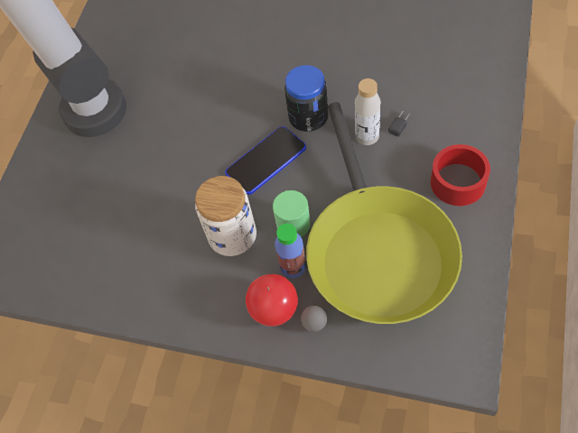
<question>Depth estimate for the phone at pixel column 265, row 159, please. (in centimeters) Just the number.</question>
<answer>126</answer>
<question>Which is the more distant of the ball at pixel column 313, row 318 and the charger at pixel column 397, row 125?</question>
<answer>charger</answer>
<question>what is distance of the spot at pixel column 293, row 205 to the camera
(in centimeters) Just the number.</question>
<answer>114</answer>
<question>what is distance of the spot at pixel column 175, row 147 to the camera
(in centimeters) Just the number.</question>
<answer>130</answer>
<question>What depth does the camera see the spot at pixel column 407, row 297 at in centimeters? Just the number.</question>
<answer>111</answer>
